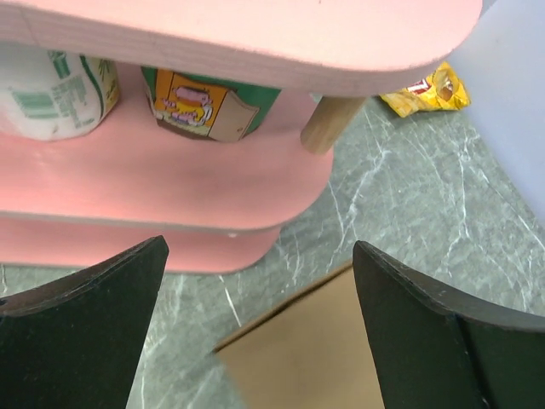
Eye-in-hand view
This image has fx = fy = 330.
[request] Along the direction of approach, how far does the cardboard near x=303, y=357 lie ahead of the tips?
[reply] 3.4 centimetres.
[request] The cardboard near x=303, y=357 on the left side of the tool? Return a boolean.
[reply] False
